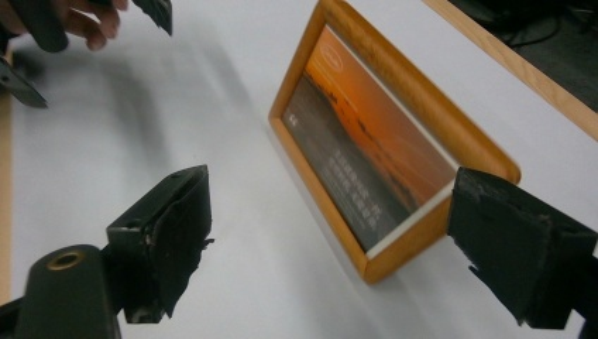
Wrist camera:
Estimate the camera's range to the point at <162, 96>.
Measured from the camera, the point at <162, 96> is 12.6 in away.
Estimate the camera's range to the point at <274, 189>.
Measured from the camera, the point at <274, 189> is 10.3 in away.
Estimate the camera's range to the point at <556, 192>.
Measured from the camera, the point at <556, 192> is 10.2 in away.
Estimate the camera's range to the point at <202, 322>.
Measured from the camera, the point at <202, 322> is 8.2 in away.
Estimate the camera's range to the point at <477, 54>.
Measured from the camera, the point at <477, 54> is 14.0 in away.
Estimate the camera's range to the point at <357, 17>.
Measured from the camera, the point at <357, 17> is 7.8 in away.
